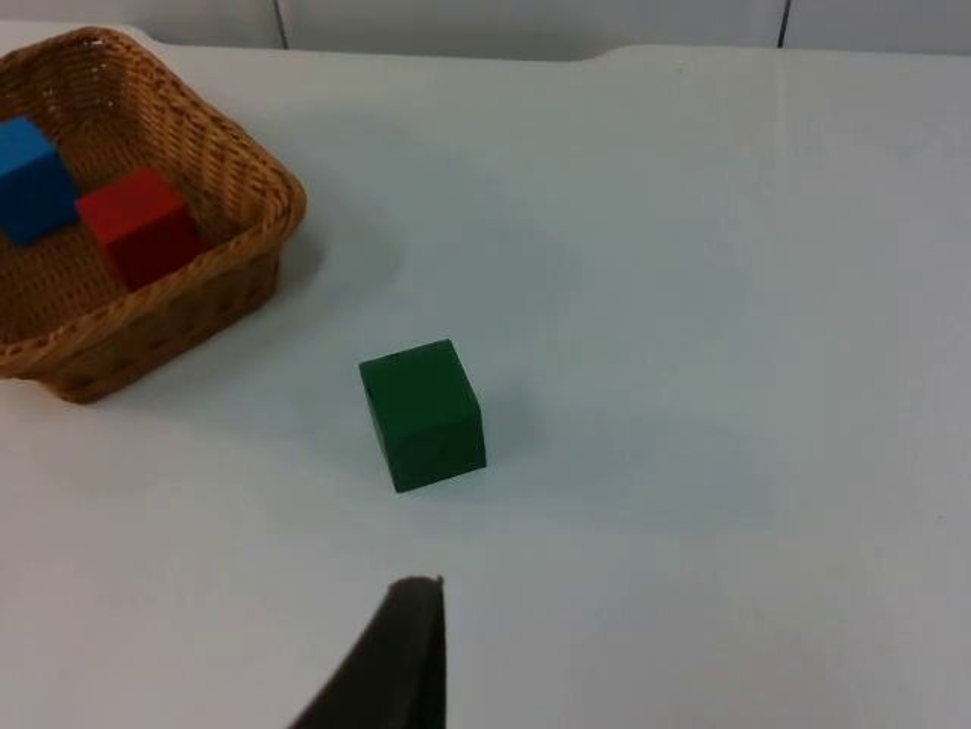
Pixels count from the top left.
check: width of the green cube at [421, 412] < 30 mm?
no

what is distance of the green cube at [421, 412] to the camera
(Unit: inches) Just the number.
17.1

